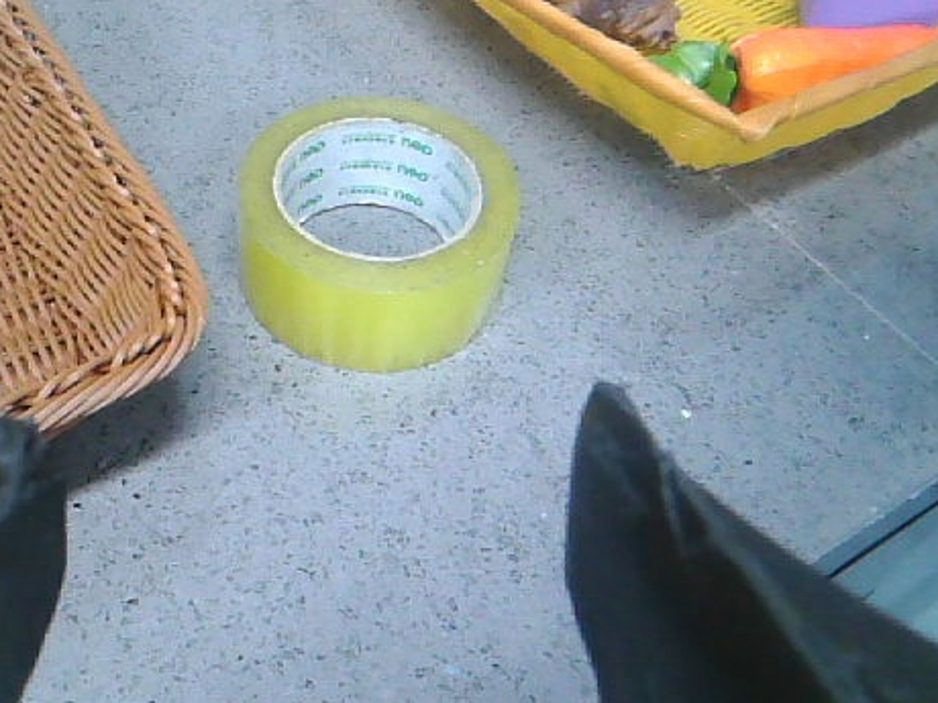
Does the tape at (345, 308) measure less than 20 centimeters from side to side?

yes

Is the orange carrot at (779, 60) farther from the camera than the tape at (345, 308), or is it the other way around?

the orange carrot

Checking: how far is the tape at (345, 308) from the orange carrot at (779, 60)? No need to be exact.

approximately 24 centimeters

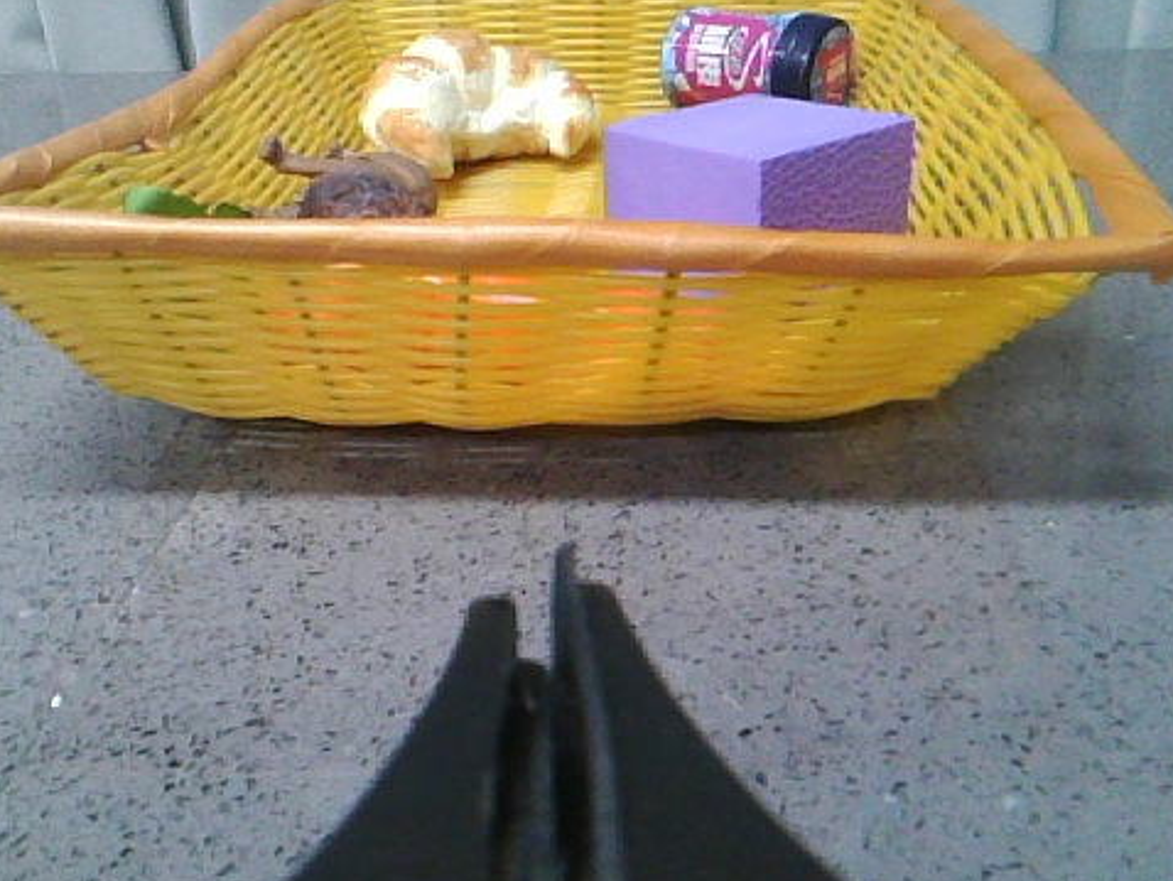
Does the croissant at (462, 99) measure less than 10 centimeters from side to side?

yes

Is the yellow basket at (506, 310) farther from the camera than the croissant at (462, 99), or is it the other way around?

the croissant

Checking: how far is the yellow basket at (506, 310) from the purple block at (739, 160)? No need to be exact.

approximately 7 centimeters

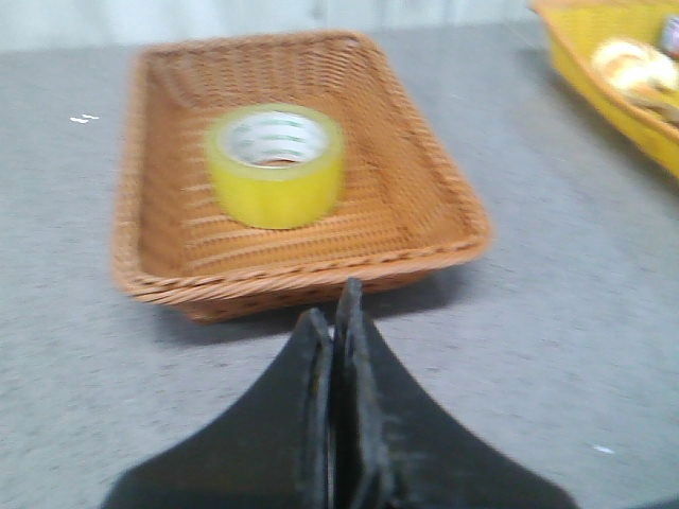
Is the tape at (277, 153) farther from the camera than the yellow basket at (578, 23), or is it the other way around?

the yellow basket

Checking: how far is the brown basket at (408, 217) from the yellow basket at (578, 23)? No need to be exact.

approximately 41 centimeters

